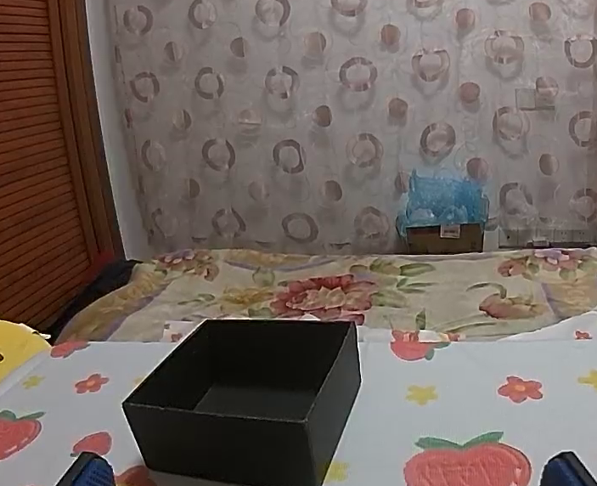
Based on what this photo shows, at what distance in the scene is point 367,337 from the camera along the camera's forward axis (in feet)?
3.31

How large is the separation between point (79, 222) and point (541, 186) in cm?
175.7

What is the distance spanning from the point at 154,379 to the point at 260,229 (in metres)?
2.04

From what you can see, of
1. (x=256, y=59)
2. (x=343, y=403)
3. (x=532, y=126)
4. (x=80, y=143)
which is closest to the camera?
(x=343, y=403)

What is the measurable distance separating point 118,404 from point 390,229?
192.9 centimetres

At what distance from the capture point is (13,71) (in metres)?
1.14

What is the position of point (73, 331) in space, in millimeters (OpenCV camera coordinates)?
(-529, 194, 1133)

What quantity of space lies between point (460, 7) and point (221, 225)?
1.44 meters

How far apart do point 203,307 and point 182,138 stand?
1.24 meters

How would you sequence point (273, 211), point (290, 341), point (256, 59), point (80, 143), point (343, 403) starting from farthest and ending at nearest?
point (273, 211) → point (256, 59) → point (80, 143) → point (290, 341) → point (343, 403)

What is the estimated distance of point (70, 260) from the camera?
1.35 metres

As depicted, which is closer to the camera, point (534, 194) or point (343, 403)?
point (343, 403)

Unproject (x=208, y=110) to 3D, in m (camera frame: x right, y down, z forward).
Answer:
(-0.402, -0.598, 2.268)

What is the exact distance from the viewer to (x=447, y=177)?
2.14 m

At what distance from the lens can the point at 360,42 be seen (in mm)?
2062

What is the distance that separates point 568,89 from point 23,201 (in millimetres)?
1984

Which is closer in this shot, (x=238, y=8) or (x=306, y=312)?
(x=306, y=312)

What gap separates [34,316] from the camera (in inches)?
46.38

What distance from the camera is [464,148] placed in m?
2.10

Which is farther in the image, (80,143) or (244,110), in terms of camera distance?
(244,110)

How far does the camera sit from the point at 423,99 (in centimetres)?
208.4

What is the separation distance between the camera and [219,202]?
2386mm

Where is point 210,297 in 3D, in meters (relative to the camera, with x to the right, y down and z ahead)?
(-0.236, 0.143, 1.379)
